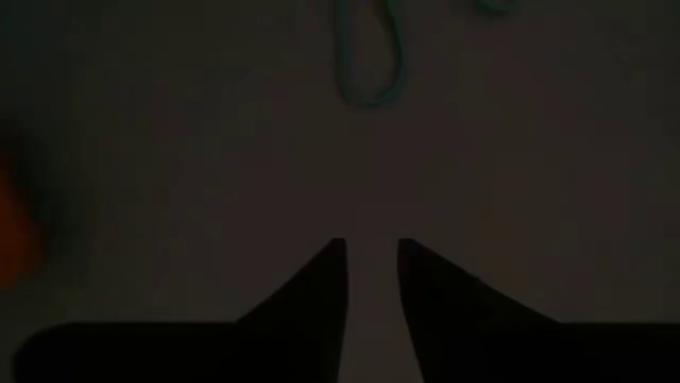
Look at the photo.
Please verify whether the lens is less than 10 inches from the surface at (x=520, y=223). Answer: yes
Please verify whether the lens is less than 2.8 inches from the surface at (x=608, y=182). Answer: no
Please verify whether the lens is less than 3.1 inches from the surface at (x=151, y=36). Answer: no
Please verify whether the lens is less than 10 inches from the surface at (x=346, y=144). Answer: yes
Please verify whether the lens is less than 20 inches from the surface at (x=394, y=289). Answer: yes
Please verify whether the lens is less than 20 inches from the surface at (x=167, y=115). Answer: yes
